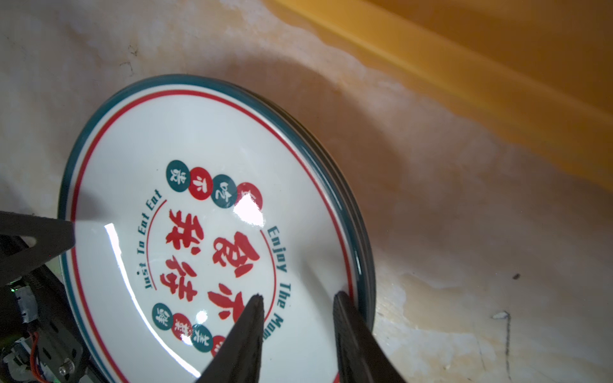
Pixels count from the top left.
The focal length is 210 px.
You're trying to reach the yellow plastic bin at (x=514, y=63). Move left or right?
right
gripper-frame offset to the top plate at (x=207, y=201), in cm?
5.2 centimeters left, 2.1 centimeters up and 4.7 centimeters forward
Along the approach direction, how far must the gripper still advance to reach the yellow plastic bin, in cm?
about 4.5 centimeters
Vertical misalignment, gripper frame, to the yellow plastic bin: how much and which way, in cm?
8.9 centimeters up
